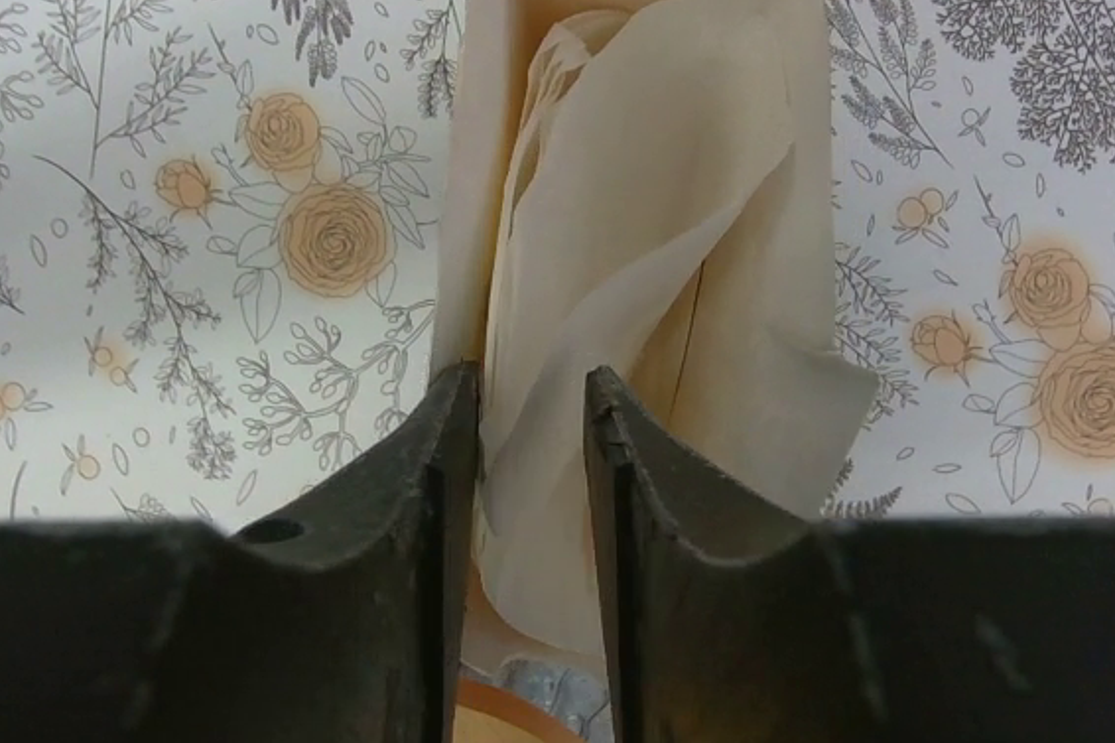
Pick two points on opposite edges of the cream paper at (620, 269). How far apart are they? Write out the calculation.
Real size ≈ 7.5 cm
Edges: (439, 290), (831, 246)
Size in the image = √((831 - 439)² + (290 - 246)²) = 394 px
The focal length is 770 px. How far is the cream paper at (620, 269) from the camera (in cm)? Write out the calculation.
Depth = focal length · real size / size in the image = 770 · 7.5 / 394 = 14.7 cm
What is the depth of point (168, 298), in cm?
27.0
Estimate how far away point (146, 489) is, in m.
0.273
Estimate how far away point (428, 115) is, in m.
0.263
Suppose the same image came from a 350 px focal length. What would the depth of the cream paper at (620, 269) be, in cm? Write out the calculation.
Depth = focal length · real size / size in the image = 350 · 7.5 / 394 = 6.7 cm
